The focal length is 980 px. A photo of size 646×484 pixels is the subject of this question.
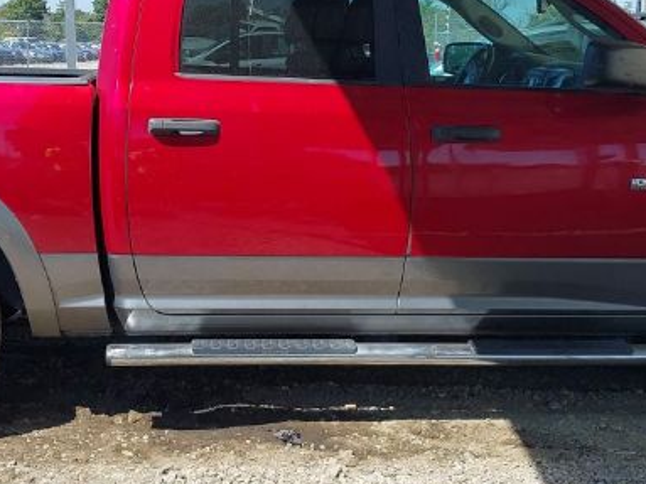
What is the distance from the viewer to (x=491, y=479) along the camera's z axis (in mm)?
3768

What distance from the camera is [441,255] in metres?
4.00

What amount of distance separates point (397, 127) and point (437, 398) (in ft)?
4.52

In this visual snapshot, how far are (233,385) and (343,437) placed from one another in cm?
76

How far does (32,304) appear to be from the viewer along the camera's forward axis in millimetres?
3881

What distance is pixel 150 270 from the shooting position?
3.92 metres

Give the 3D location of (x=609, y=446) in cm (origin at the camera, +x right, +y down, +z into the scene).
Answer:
(117, 83, 410)

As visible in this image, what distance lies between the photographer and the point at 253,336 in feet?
13.4

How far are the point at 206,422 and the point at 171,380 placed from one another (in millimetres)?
526

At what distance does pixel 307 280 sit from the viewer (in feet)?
13.1

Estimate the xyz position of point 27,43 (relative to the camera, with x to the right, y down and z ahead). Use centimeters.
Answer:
(-483, -326, 1578)

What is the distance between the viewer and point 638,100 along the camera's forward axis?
4.02 m

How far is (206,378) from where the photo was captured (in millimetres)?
4745

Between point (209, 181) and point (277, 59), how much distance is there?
568mm

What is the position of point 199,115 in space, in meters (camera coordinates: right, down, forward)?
(-0.48, -0.49, 3.80)

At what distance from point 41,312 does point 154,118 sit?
0.91 meters

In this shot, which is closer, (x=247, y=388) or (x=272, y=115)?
(x=272, y=115)

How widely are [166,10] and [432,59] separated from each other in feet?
3.61

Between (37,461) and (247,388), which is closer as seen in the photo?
(37,461)

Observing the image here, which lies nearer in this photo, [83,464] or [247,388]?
[83,464]

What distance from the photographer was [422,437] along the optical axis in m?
4.15
